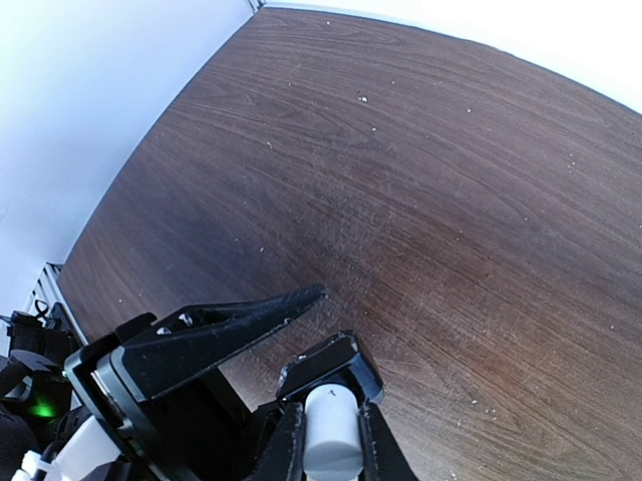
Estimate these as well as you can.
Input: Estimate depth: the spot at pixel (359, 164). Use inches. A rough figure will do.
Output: 15 in.
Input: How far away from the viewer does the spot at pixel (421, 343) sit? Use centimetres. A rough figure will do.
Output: 31 cm.
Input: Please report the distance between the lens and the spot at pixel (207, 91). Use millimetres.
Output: 537 mm.
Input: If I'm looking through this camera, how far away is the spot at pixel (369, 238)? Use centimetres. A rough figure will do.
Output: 36 cm.
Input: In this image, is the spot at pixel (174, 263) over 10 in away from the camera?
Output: Yes.
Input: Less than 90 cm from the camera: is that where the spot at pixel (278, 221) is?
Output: Yes.
